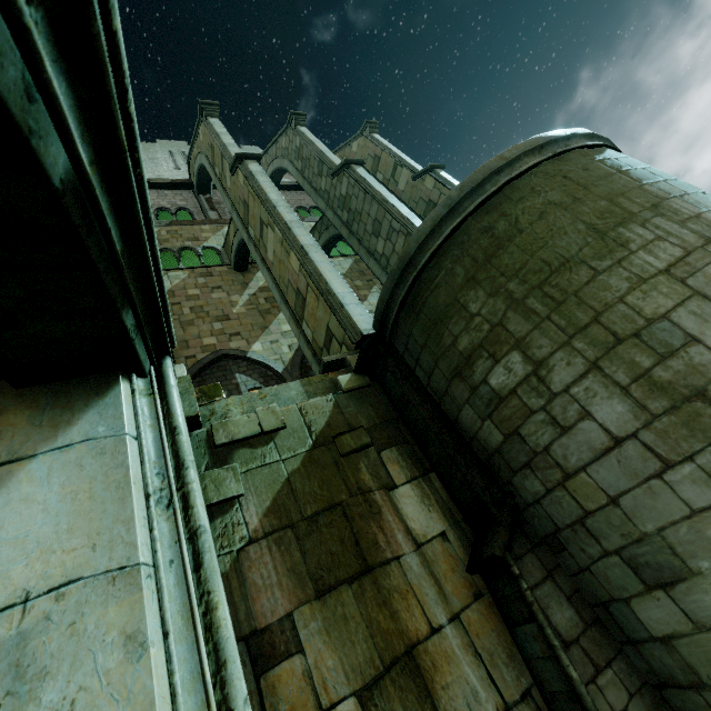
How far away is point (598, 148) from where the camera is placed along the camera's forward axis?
549cm

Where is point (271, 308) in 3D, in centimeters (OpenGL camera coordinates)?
(-371, 209, -1573)

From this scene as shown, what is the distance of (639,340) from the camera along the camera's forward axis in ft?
12.3

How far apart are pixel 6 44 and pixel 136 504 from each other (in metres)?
1.33

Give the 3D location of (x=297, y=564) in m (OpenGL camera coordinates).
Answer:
(-0.73, -2.63, -4.46)

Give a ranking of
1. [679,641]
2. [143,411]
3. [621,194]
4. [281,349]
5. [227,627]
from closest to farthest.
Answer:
1. [227,627]
2. [143,411]
3. [679,641]
4. [621,194]
5. [281,349]

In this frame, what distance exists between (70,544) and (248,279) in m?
16.7

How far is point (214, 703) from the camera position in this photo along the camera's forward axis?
3.59 feet

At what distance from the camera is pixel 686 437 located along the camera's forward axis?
3.37 m

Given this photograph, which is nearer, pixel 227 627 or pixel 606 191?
pixel 227 627

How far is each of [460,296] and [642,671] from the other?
472 centimetres

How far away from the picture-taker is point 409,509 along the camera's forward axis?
525cm

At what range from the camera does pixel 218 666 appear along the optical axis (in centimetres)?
117

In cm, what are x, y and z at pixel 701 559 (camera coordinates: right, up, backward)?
(313, -184, -321)

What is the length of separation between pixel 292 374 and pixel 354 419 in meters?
7.52

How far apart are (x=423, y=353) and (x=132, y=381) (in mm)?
4728

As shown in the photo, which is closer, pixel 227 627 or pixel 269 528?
pixel 227 627

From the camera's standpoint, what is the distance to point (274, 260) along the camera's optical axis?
1110 cm

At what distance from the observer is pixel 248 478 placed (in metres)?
5.07

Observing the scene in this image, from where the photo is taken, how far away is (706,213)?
4.21 metres

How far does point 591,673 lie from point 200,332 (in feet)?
45.6

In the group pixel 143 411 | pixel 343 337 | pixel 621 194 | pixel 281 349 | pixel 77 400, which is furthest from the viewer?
pixel 281 349

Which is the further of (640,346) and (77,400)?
(640,346)
